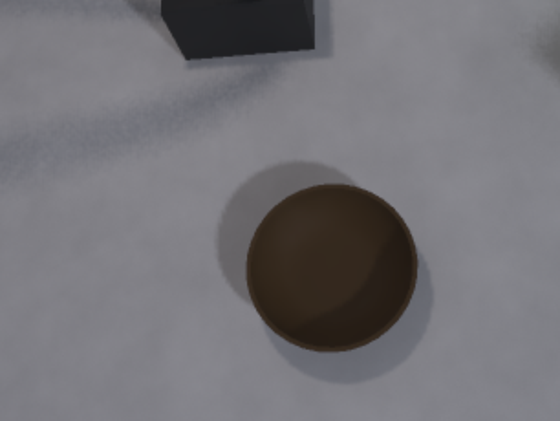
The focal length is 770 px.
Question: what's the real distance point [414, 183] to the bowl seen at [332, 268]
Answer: About 79 mm

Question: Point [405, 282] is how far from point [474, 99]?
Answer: About 143 mm

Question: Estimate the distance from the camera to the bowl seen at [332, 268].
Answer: About 499 mm

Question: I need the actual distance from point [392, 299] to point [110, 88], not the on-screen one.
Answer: About 262 mm

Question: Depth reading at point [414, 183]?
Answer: About 512 mm

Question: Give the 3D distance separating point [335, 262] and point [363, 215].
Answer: About 35 mm

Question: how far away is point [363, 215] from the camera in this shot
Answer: About 498 mm

